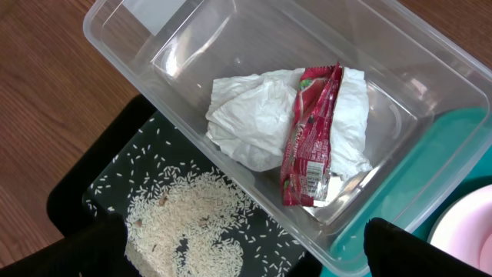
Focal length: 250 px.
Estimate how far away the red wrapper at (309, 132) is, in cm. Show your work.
True size ~ 12.6 cm
Endpoints: (301, 204), (318, 68)
Size in the image = sqrt((318 - 301)**2 + (204 - 68)**2) = 137 px
Distance = focal length * true size / size in the image = 250 * 12.6 / 137 = 23.0 cm
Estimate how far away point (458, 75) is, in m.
0.192
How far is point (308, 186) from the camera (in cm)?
23.7
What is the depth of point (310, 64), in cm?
29.5
